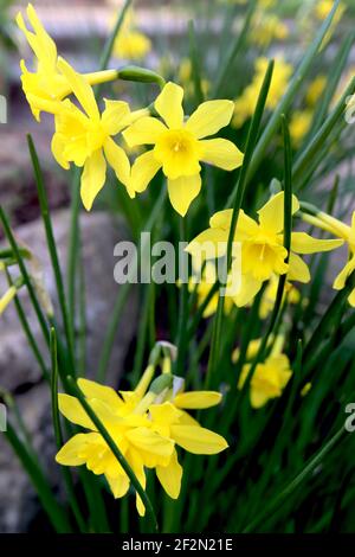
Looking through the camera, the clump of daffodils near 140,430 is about 31.6 cm away.
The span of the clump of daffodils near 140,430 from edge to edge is 5.4 cm.
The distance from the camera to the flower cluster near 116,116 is 31.8 cm.
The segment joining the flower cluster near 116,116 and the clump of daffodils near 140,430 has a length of 10.3 cm.
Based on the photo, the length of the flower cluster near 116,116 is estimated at 7.5 cm.
